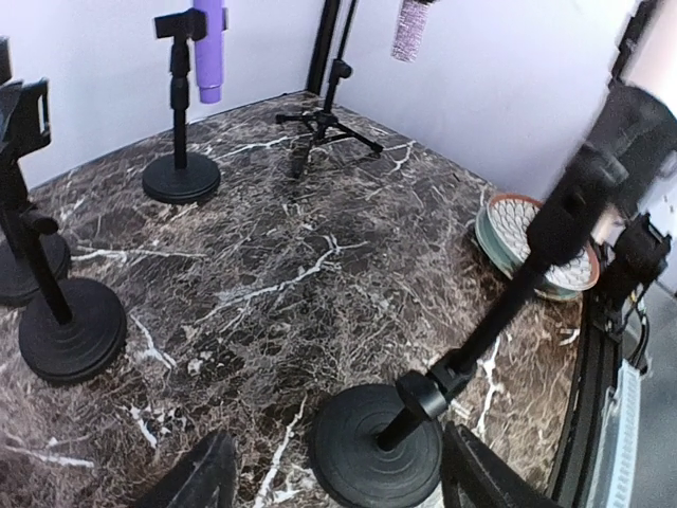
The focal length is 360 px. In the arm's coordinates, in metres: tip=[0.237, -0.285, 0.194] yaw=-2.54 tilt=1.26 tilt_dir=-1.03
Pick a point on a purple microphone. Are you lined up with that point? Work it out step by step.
Purple microphone: at (209, 47)
Going straight down, the gripper lands: below the image
Gap right in the image ≈ -0.131 m
Gap up in the image ≈ 0.345 m
Image right, in the arm's axes = (cos(yaw), sin(yaw)) = (cos(-2.54), sin(-2.54)) = (-0.824, -0.566)
Image up, in the arm's axes = (-sin(yaw), cos(yaw)) = (0.566, -0.824)
Move = gap right × image right + gap up × image up = -0.131 × (-0.824, -0.566) + 0.345 × (0.566, -0.824) = (0.303, -0.210) m
New position = tip + move = (0.237, -0.285) + (0.303, -0.210) = (0.540, -0.495) m
Length of the move = √(0.303² + (-0.210)²) = 0.369 m
Lined up (within 0.02 m)? 0.369 ≥ 0.02, so no
